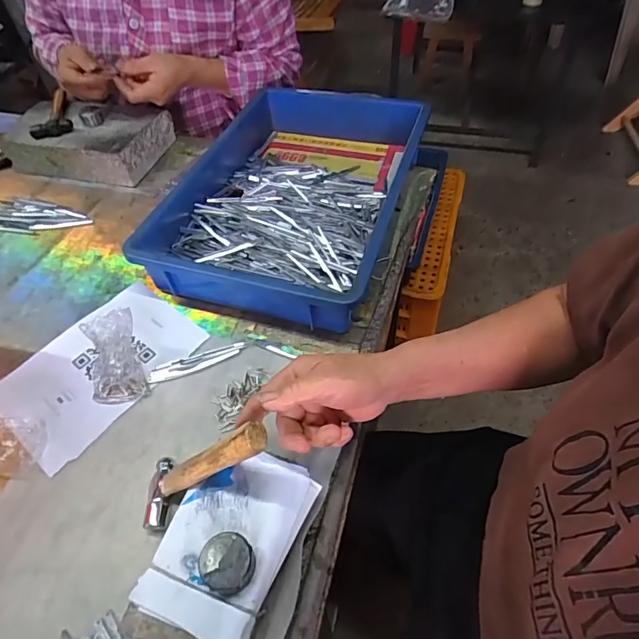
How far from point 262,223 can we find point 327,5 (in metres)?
1.229

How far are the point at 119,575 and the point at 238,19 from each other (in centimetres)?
75.9

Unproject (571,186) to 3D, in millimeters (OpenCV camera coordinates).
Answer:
(738, -389, 1342)

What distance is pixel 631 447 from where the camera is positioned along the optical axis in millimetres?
239

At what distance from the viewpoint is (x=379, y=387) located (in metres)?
0.354

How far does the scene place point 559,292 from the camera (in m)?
0.381

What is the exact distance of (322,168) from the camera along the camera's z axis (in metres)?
0.701

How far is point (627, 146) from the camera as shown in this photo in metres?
1.354

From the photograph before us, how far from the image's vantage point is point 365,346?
500 mm

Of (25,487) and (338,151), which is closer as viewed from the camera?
(25,487)

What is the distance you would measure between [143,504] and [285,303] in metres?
0.250

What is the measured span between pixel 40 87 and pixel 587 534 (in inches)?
92.50

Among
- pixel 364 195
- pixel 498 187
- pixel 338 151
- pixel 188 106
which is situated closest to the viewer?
pixel 364 195

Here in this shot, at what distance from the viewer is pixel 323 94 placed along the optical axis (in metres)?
0.703

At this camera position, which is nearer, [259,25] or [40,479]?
[40,479]

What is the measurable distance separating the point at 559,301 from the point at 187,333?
1.267 feet

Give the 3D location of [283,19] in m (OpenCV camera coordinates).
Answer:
(-0.059, -0.489, 0.748)

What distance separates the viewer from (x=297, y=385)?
1.140 feet

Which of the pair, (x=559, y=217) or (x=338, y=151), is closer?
(x=338, y=151)

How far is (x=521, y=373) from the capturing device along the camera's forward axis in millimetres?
384

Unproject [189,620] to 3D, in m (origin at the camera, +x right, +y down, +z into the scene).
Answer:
(-0.092, 0.213, 0.325)

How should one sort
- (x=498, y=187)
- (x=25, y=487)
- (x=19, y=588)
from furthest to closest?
(x=498, y=187), (x=25, y=487), (x=19, y=588)

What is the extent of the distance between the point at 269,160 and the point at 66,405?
0.456m
